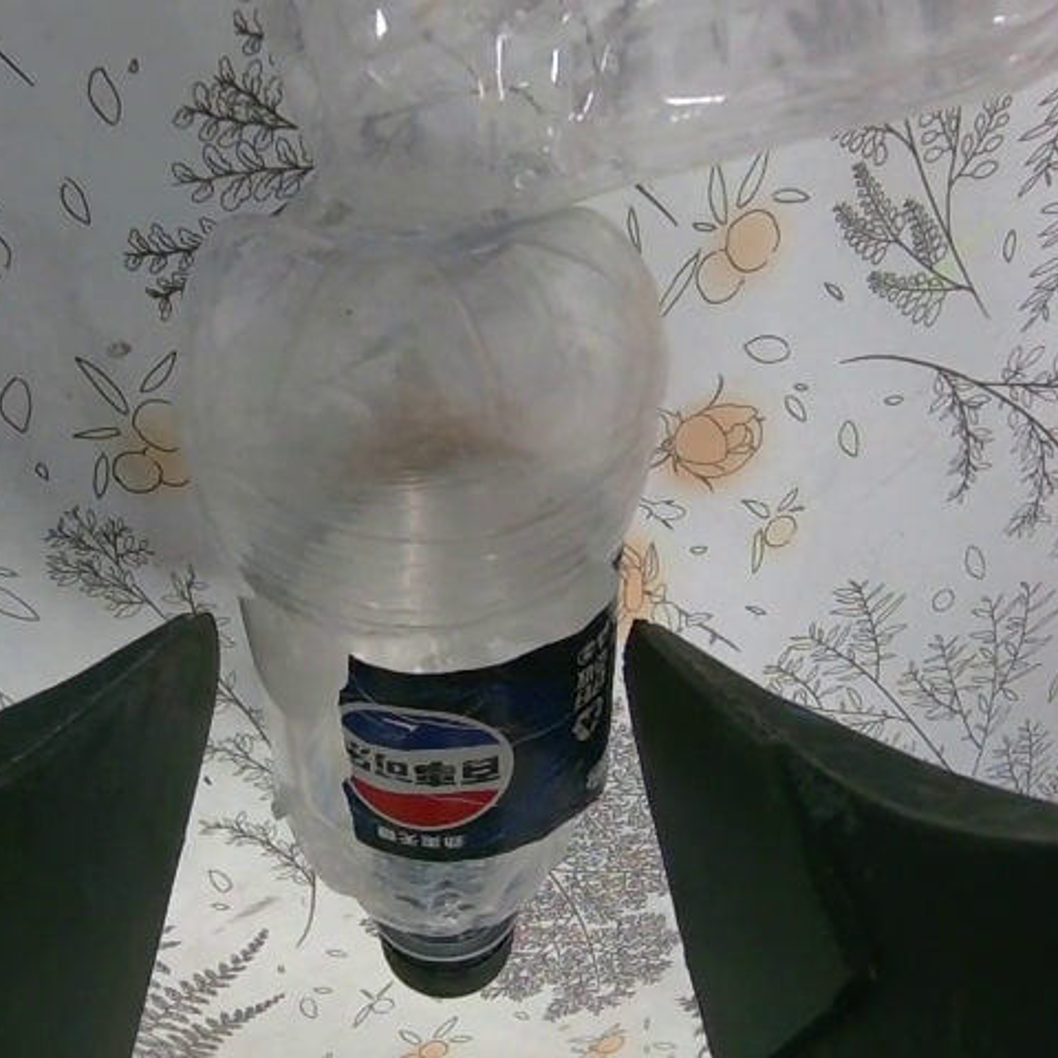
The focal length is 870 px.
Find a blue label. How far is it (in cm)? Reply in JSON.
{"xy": [477, 761], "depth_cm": 11.3}
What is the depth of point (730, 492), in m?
0.177
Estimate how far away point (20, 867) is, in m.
0.081
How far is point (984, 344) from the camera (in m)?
0.172
